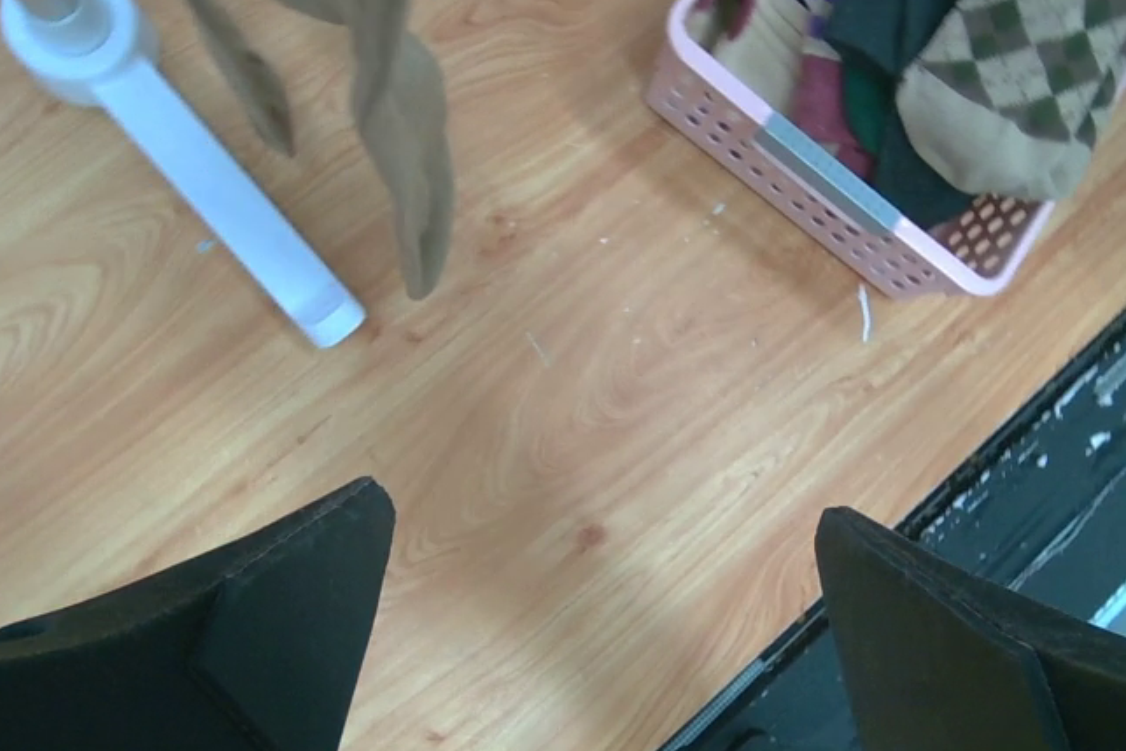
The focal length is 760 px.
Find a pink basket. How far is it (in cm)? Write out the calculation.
Pixel: (960, 258)
Edges: (659, 57), (1013, 275)
Size in pixels = sqrt((1013 - 659)^2 + (275 - 57)^2) = 416 px
Real size: about 20.4 cm
Distance = focal length * real size / size in pixels = 760 * 20.4 / 416 = 37.3 cm
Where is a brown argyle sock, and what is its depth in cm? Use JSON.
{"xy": [1006, 91], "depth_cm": 36.0}
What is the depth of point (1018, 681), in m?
0.076
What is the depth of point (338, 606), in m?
0.124
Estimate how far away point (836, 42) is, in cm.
36.4
